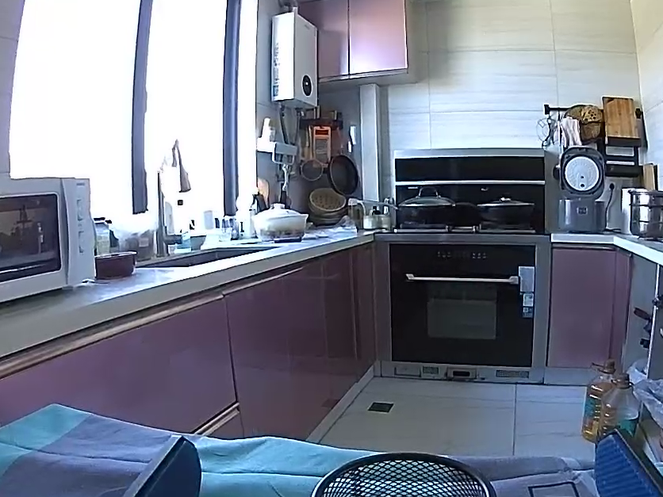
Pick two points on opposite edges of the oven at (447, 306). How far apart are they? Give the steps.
Actual span ≈ 81.9 cm
Opposite edges: (386, 305), (548, 308)
Apparent span = √((548 − 386)² + (308 − 305)²) = 162 px
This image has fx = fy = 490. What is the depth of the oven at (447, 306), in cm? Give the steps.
Distance from the camera = focal length × actual span / apparent span = 490 × 81.9 / 162 = 247.7 cm
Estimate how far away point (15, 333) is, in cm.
57.7
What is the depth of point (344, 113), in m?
2.827
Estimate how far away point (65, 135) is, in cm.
127.3
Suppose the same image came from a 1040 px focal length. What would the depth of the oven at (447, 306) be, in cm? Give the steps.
Distance from the camera = focal length × actual span / apparent span = 1040 × 81.9 / 162 = 525.8 cm
